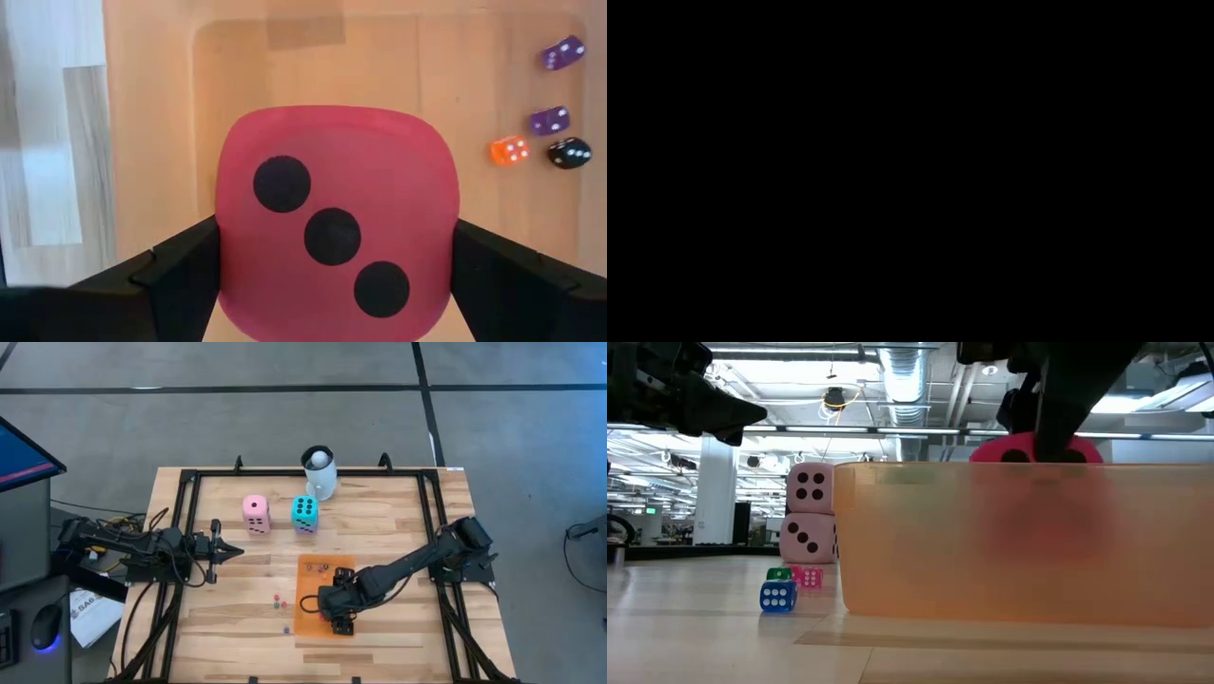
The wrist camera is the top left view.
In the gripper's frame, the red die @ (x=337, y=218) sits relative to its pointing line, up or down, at 1.1 cm up.
